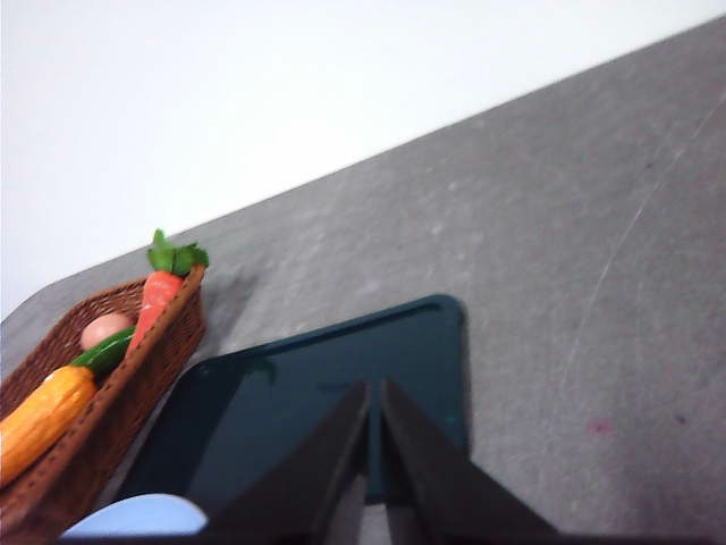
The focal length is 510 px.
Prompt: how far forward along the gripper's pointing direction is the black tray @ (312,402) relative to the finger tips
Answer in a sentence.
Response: Along the tool axis, the black tray @ (312,402) sits beyond the tool tip by 20.0 cm.

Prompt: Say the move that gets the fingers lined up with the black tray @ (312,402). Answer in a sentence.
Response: To line the gripper up with the black tray @ (312,402), it should move 4.3 cm to the left and 14.6 cm down.

